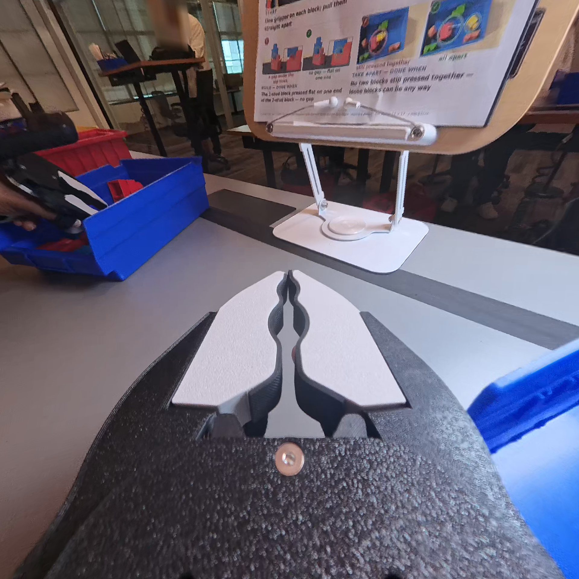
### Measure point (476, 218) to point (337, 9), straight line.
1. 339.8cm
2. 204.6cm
2

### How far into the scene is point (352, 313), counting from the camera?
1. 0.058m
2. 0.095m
2

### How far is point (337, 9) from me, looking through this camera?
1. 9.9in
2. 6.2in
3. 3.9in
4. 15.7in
1

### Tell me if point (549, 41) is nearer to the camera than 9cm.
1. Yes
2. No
2

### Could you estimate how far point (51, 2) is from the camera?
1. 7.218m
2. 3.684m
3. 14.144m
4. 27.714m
2

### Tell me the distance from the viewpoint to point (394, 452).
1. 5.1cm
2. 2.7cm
1

